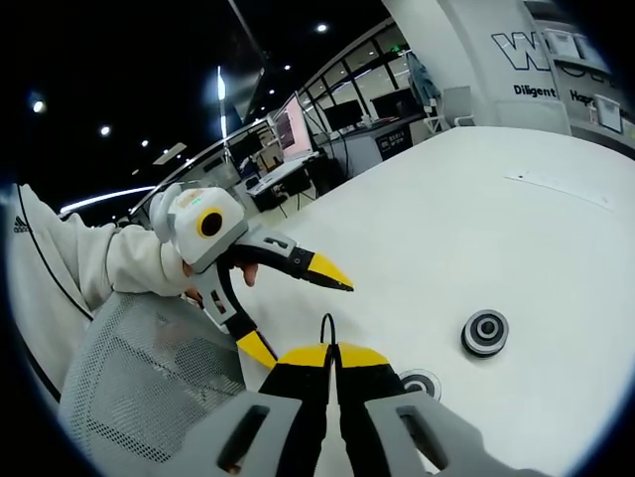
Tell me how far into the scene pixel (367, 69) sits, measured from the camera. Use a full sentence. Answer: The camera is separated from pixel (367, 69) by 289.0 cm.
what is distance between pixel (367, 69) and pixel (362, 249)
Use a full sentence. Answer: The distance of pixel (367, 69) from pixel (362, 249) is about 424.4 cm.
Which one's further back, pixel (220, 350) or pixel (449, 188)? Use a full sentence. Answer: Of the pair pixel (220, 350) and pixel (449, 188), the one farther out is pixel (449, 188).
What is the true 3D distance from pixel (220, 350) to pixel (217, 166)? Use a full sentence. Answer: In the real scene, pixel (220, 350) and pixel (217, 166) are separated by 565.5 cm, point to point.
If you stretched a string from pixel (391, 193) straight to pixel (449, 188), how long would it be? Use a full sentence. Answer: The 3D distance between pixel (391, 193) and pixel (449, 188) comes to 13.7 cm.
